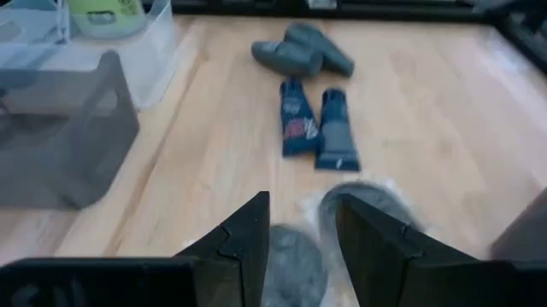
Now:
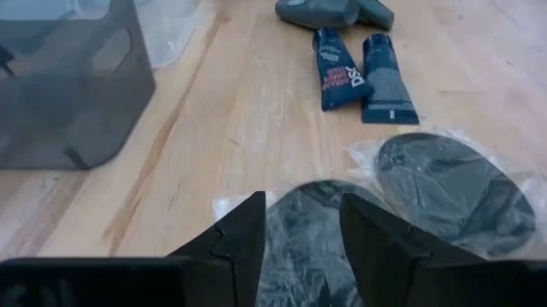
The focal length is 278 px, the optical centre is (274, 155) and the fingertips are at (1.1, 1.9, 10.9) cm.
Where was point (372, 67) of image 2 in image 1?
[326, 119]
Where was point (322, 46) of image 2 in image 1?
[286, 97]
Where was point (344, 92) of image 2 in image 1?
[300, 143]
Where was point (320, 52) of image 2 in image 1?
[284, 103]
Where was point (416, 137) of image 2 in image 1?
[356, 186]
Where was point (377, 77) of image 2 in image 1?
[329, 128]
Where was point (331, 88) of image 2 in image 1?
[289, 138]
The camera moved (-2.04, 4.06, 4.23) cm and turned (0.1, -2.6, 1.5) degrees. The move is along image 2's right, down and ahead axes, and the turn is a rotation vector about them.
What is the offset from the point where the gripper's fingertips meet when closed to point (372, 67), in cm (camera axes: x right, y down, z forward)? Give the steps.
In image 1: (326, 119)
Lens distortion: small
With the camera's turn undone = (326, 119) rotated by (-0.1, 2.6, -1.5) degrees = (338, 118)
Parallax in y = 118 − 67 = 51 px
Pixels from centre = 118 − 155 = -37 px
Depth = (focal length × move down − pixels from centre × move ahead) / parallax = (278 × 4.06 − (-37) × 4.23) / 51 = (1128.68 − (-156.51)) / 51 = 1285.19 / 51 = 25.2 cm
Right of the camera = (x − centre x) × depth / focal length = (372 − 274) × 25.2 / 278 = 8.9 cm
Down from the camera = (y − centre y) × depth / focal length = (67 − 155) × 25.2 / 278 = -8.0 cm
Offset = (right, down, depth) − fingertips = (8.9, -8.0, 25.2) − (1.1, 1.9, 10.9) = (7.8, -9.9, 14.3) cm
If I closed now, would that point be between the fingertips? no
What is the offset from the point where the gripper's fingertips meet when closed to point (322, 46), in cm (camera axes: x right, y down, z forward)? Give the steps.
In image 1: (286, 97)
Lens distortion: small
With the camera's turn undone = (286, 97) rotated by (-0.1, 2.6, -1.5) degrees = (297, 97)
Parallax in y = 97 − 46 = 51 px
Pixels from centre = 97 − 155 = -58 px
Depth = (focal length × move down − pixels from centre × move ahead) / parallax = (278 × 4.06 − (-58) × 4.23) / 51 = (1128.68 − (-245.34)) / 51 = 1374.02 / 51 = 26.9 cm
Right of the camera = (x − centre x) × depth / focal length = (322 − 274) × 26.9 / 278 = 4.6 cm
Down from the camera = (y − centre y) × depth / focal length = (46 − 155) × 26.9 / 278 = -10.5 cm
Offset = (right, down, depth) − fingertips = (4.6, -10.5, 26.9) − (1.1, 1.9, 10.9) = (3.5, -12.4, 16.0) cm
If I closed now, would that point be between the fingertips? no
